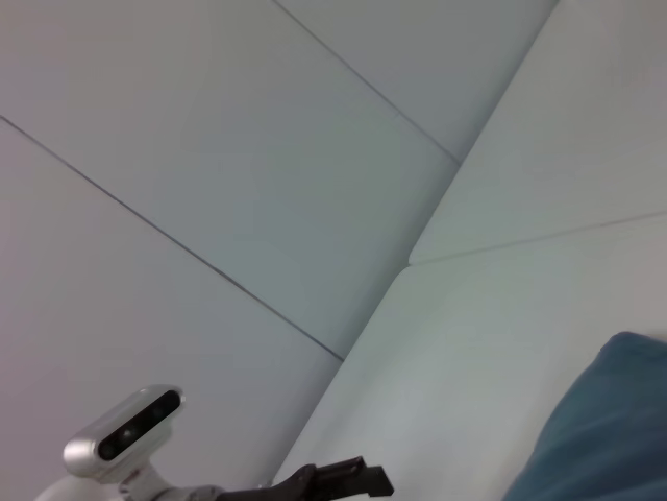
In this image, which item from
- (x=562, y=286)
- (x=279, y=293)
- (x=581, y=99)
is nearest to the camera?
(x=562, y=286)

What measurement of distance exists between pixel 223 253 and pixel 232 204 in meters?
0.075

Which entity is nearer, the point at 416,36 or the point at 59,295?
the point at 59,295

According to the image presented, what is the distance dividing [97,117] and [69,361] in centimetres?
33.4

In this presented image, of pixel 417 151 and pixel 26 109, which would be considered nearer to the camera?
pixel 26 109

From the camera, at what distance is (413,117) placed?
1053 millimetres

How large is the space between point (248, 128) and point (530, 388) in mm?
594

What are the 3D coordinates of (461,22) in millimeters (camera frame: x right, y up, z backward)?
(208, 393, -1084)

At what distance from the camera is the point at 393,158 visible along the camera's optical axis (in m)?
1.040

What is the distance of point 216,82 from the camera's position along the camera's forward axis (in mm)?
933

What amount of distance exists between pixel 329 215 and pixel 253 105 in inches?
7.98

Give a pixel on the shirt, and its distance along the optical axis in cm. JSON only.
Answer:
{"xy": [604, 439], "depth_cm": 41.7}

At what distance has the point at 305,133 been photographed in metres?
0.986

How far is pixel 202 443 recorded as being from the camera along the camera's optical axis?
910mm

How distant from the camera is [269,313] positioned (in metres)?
0.954

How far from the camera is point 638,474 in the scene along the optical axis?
379 millimetres

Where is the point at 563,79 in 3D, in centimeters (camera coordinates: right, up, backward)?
(31.6, 24.5, -90.0)

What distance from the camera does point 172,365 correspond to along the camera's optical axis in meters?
0.901
